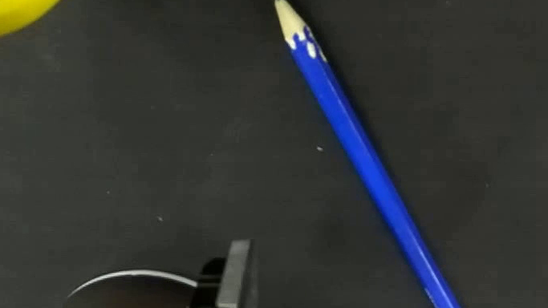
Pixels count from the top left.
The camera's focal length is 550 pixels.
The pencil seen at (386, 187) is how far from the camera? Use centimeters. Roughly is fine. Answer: 17 centimeters
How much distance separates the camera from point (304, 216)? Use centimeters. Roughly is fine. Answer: 18 centimeters
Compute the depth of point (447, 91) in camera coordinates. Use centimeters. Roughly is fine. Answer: 16 centimeters
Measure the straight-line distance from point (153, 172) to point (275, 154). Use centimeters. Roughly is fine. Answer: 4 centimeters
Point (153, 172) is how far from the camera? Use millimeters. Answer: 184 millimeters
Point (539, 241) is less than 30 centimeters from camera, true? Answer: yep
